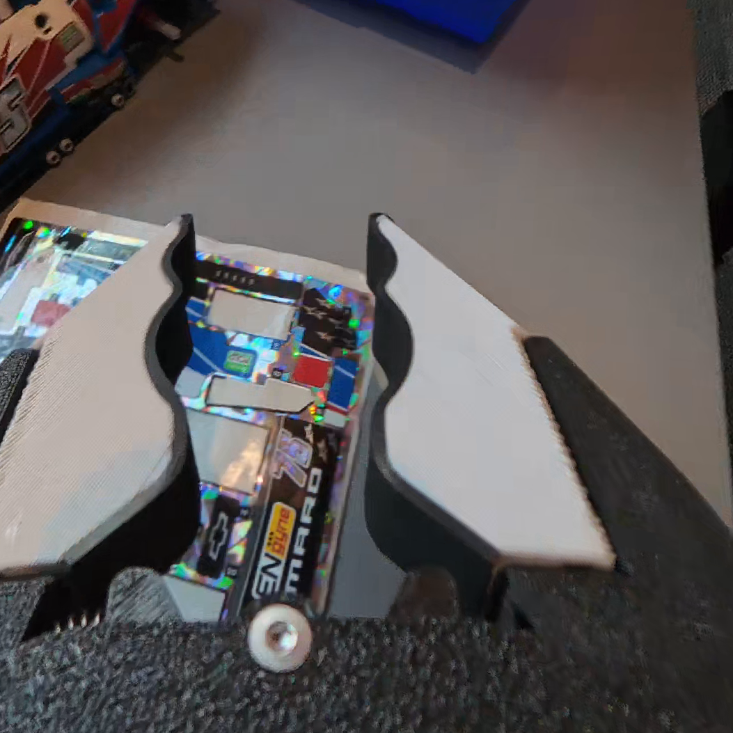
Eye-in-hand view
1. For this photo, is point (513, 115) or the glittery holographic sticker sheet @ (269, 406) closer to the camera?
glittery holographic sticker sheet @ (269, 406)
2. How far does the camera sit from point (248, 164)? (in metres) A rough figure will do.
0.23
3. So how far away from us is point (624, 600) in this picture? (in metres) A rough figure will do.
0.07
4. Does point (244, 476) lie farther from the camera than point (103, 474)?
Yes
